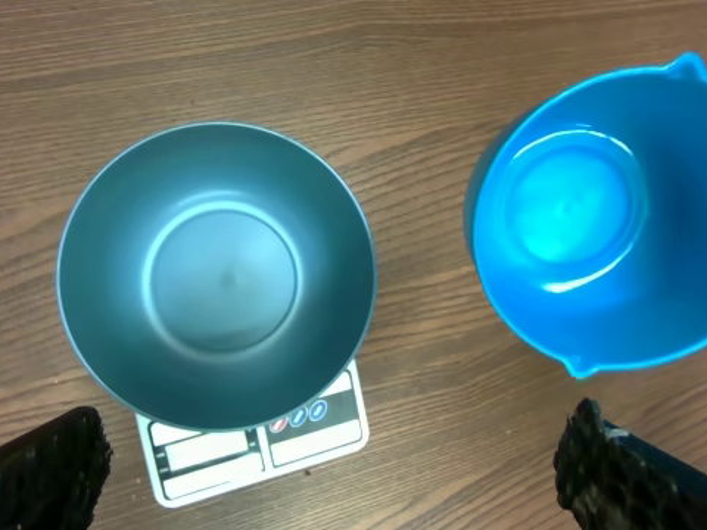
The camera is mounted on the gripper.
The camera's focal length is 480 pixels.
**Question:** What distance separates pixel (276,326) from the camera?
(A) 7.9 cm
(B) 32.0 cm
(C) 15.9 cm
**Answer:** (B) 32.0 cm

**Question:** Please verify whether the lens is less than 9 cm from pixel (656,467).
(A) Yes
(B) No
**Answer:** (A) Yes

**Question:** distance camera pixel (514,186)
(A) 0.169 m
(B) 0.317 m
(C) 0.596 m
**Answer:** (A) 0.169 m

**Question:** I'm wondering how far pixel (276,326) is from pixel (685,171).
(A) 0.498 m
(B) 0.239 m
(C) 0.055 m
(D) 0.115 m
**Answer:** (B) 0.239 m

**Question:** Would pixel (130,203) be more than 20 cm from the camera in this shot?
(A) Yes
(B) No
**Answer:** (A) Yes

